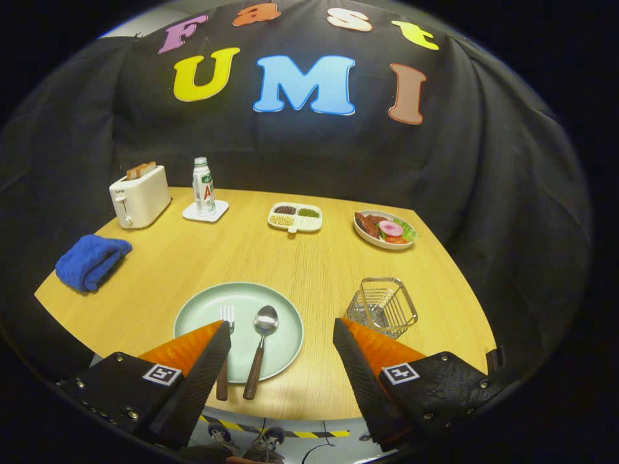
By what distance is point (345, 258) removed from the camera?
0.51 m

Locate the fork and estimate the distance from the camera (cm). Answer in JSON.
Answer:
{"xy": [231, 313], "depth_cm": 32.3}

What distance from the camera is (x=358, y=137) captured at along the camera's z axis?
0.69m

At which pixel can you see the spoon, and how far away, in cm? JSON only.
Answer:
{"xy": [262, 341], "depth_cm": 28.3}

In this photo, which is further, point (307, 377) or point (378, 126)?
point (378, 126)

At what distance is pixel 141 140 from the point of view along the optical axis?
0.67 meters

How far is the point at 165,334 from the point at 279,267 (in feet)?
0.94

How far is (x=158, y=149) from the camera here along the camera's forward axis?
2.328ft

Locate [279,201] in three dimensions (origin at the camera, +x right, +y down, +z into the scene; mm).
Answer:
(-109, -131, 771)

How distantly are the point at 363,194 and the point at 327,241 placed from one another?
369 millimetres

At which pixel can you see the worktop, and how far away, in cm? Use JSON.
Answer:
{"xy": [313, 270], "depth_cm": 46.3}

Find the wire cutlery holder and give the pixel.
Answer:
[382, 306]

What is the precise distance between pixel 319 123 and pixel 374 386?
798 millimetres

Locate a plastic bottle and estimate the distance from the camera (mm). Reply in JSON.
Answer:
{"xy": [203, 187], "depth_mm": 554}

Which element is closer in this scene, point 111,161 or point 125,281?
point 125,281

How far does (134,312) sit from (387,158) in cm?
92.8

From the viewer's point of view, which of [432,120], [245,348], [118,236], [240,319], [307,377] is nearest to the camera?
[307,377]

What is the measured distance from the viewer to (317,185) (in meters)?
0.81

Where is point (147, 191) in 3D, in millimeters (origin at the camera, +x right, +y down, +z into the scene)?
(-482, -152, 490)

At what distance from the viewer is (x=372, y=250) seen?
556mm

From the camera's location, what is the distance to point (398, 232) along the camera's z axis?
0.60 meters

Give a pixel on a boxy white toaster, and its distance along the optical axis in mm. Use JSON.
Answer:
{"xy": [138, 196], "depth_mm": 459}

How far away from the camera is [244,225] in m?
0.59
